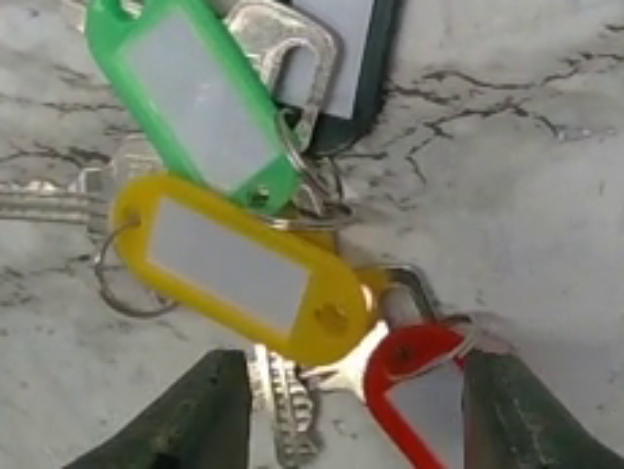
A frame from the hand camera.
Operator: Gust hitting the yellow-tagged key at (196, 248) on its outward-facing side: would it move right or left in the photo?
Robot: right
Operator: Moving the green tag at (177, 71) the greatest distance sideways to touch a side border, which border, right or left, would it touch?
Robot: right
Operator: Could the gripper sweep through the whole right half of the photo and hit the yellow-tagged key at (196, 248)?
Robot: no
